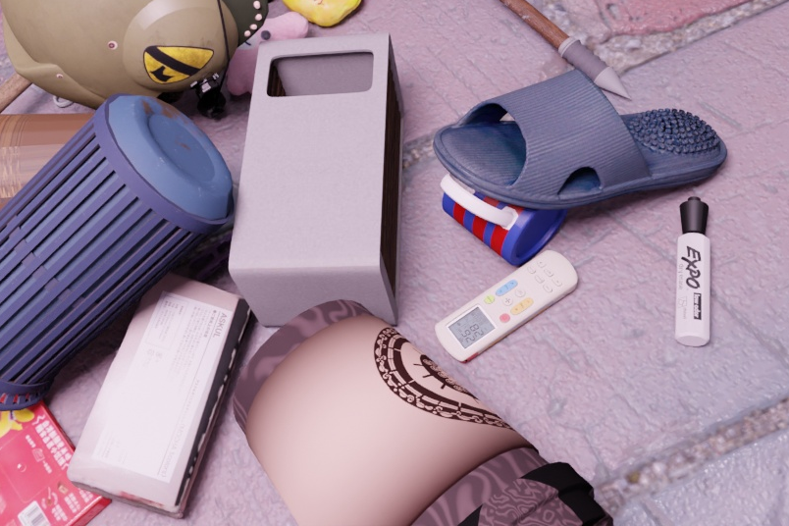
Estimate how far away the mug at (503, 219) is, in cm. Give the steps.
Opposite edges: (441, 181), (564, 219)
Actual span: about 10.5 cm
Span in the image = sqrt((564 - 441)^2 + (219 - 181)^2) = 129 px
Focal length: about 900 px
Distance = focal length * actual span / span in the image = 900 * 10.5 / 129 = 73.3 cm
